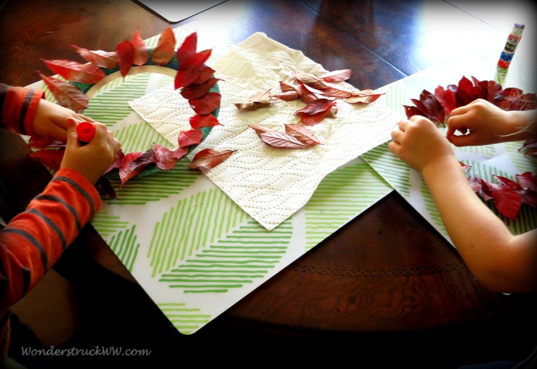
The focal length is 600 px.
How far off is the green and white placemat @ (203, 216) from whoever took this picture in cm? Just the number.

67.8

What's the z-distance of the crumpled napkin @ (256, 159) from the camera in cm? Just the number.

73.1

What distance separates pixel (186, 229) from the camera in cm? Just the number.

66.6

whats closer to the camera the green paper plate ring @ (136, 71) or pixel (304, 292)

pixel (304, 292)

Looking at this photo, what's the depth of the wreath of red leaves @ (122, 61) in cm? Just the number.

73.8

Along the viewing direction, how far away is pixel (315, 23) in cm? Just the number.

90.7

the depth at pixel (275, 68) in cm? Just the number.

82.9

